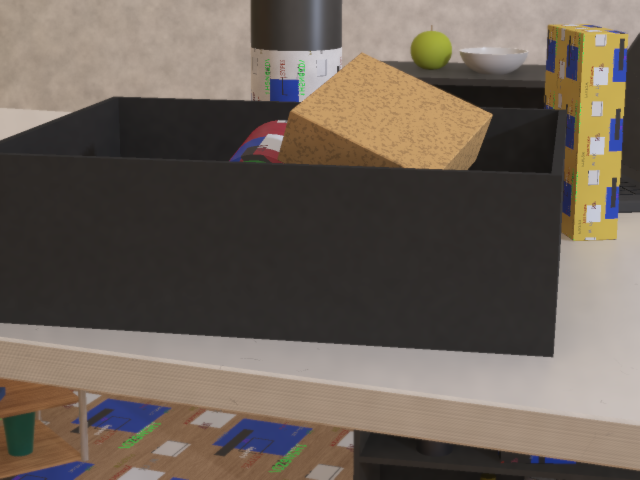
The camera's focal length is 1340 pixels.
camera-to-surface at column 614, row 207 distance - 1.18m
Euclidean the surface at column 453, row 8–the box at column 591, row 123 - 3.24m
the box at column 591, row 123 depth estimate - 1.15m
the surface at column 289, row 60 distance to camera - 1.25m
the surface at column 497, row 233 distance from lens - 0.86m
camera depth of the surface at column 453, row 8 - 4.33m
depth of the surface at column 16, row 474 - 2.85m
